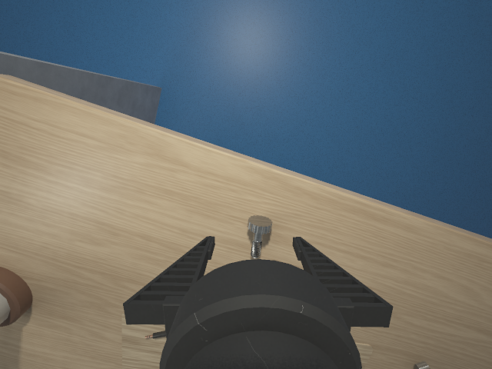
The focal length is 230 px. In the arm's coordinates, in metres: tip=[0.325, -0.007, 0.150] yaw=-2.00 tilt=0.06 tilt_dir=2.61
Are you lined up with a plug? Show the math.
Plug: pixel (157, 335)
Spot straight below the gripper: (252, 195)
Gap right in the picture ≈ -0.139 m
Gap up in the picture ≈ -0.220 m
Picture right, in the arm's axes = (cos(yaw), sin(yaw)) = (cos(-2.00), sin(-2.00)) = (-0.416, -0.909)
Picture up, in the arm's axes = (-sin(yaw), cos(yaw)) = (0.909, -0.416)
Move = gap right × picture right + gap up × picture up = -0.139 × (-0.416, -0.909) + (-0.220) × (0.909, -0.416) = (-0.142, 0.218) m
Target = tip + move = (0.325, -0.007) + (-0.142, 0.218) = (0.183, 0.211) m
Length of the move = √((-0.142)² + 0.218²) = 0.260 m
Lined up (within 0.02 m)? 0.260 ≥ 0.02, so no
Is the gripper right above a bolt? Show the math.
Bolt: pixel (259, 228)
Spot straight below the gripper: (252, 195)
Gap right in the picture ≈ 0.008 m
Gap up in the picture ≈ -0.028 m
Picture right, in the arm's axes = (cos(yaw), sin(yaw)) = (cos(-2.00), sin(-2.00)) = (-0.416, -0.909)
Picture up, in the arm's axes = (-sin(yaw), cos(yaw)) = (0.909, -0.416)
Move = gap right × picture right + gap up × picture up = 0.008 × (-0.416, -0.909) + (-0.028) × (0.909, -0.416) = (-0.029, 0.004) m
Target = tip + move = (0.325, -0.007) + (-0.029, 0.004) = (0.296, -0.003) m
Length of the move = √((-0.029)² + 0.004²) = 0.029 m
Lined up (within 0.02 m)? 0.029 ≥ 0.02, so no
